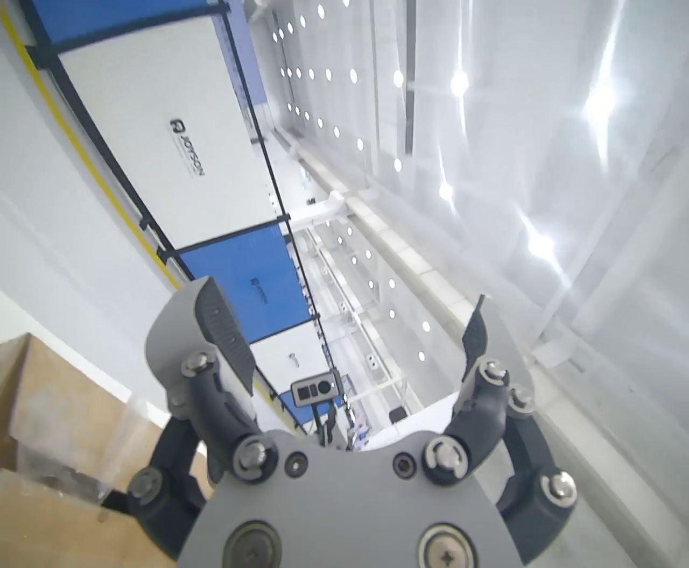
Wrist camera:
* **the surface at column 70, row 214 distance from viewpoint:** 1.27 m
* **the surface at column 117, row 333 distance from viewpoint:** 1.36 m
* **the surface at column 308, row 347 distance from viewpoint:** 3.69 m
* **the surface at column 324, row 361 distance from viewpoint:** 4.03 m
* **the surface at column 271, row 258 distance from viewpoint:** 2.63 m
